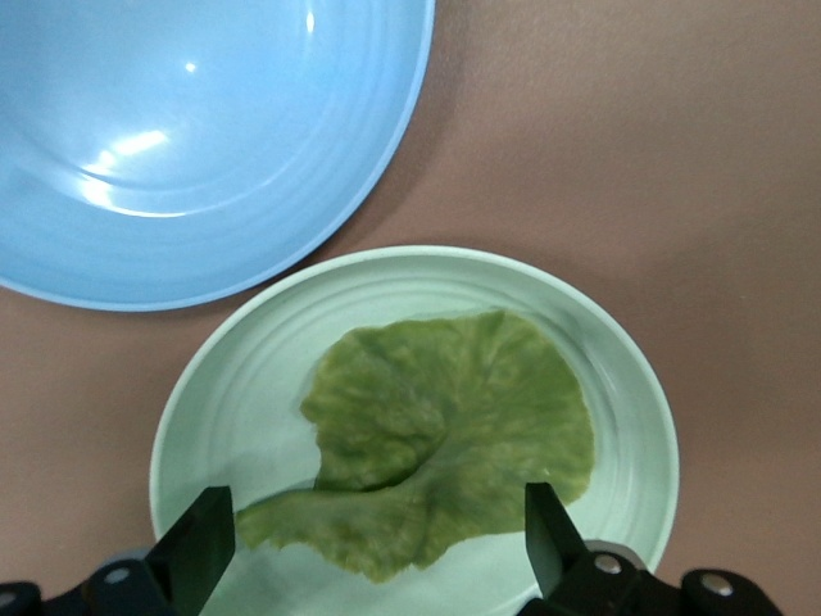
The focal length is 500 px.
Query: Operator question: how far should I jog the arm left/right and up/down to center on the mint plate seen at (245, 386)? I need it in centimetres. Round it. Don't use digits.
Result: left: five centimetres, up: three centimetres
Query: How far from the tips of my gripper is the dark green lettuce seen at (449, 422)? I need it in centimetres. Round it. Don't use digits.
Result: four centimetres
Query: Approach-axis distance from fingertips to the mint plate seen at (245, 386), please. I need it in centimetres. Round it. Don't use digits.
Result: three centimetres
